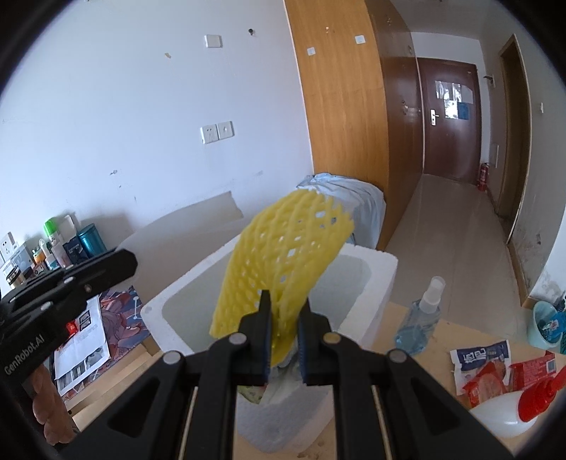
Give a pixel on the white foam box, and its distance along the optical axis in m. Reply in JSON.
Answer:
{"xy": [367, 269], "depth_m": 0.174}

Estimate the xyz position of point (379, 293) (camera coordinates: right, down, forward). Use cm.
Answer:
(7.0, 3.9, 14.5)

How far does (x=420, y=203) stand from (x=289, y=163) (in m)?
1.720

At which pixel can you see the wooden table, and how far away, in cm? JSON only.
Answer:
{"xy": [456, 333], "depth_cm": 22.9}

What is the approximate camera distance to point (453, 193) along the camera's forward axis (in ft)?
7.443

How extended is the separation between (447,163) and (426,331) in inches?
147.08

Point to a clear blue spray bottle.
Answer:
[420,318]

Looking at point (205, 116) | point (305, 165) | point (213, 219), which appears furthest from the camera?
point (305, 165)

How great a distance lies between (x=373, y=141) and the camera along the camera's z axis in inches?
46.74

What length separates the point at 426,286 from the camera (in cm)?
118.0

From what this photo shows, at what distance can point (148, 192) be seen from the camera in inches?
30.03

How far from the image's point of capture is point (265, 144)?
1181mm

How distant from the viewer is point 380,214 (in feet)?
4.223

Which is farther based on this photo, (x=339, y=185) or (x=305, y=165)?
(x=305, y=165)

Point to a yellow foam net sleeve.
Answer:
(283, 258)

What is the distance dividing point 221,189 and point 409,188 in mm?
1934

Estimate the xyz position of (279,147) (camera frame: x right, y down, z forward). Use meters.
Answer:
(-0.023, -0.582, 1.270)

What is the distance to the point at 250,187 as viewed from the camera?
118.8 centimetres

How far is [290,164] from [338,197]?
0.397 meters

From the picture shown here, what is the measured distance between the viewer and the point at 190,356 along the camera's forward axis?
71mm

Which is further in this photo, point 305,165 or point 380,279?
point 305,165
